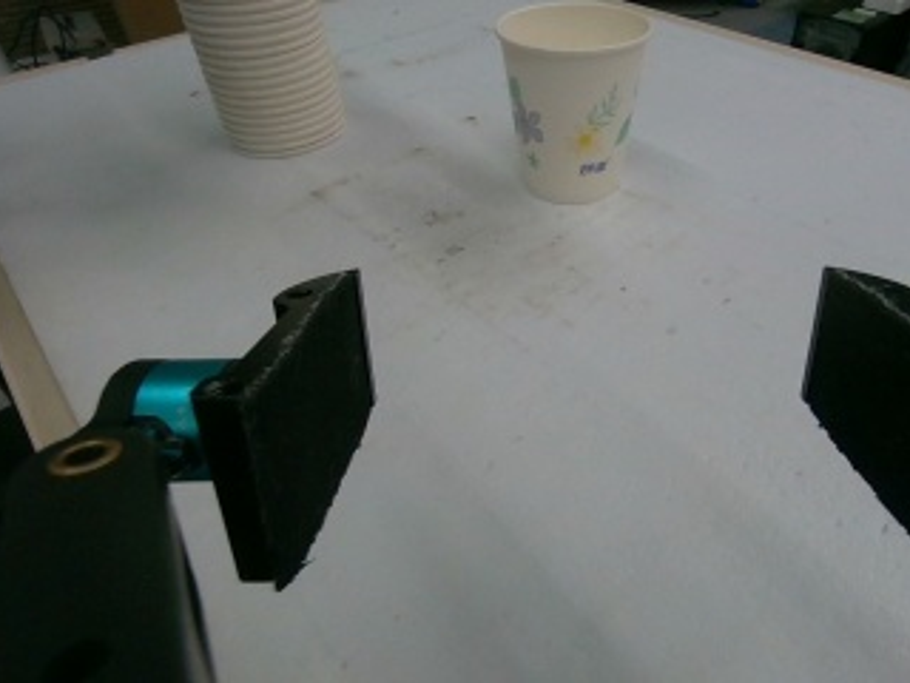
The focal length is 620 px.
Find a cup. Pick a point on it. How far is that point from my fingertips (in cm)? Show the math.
Where the fingertips would meet: pixel (588, 377), depth ≈ 11.2 cm
Cup: pixel (595, 64), depth ≈ 26.8 cm
Ahead = object depth - fingertip depth = 26.8 - 11.2 = 15.6 cm
Right of the fingertips ≈ 1.6 cm
Down from the fingertips ≈ -12.7 cm
Distance = √(ahead² + right² + down²) = √(15.6² + 1.6² + (-12.7)²) = 20.2 cm
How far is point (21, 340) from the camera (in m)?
0.257
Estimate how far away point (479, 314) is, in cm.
26.3
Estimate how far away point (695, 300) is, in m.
0.266
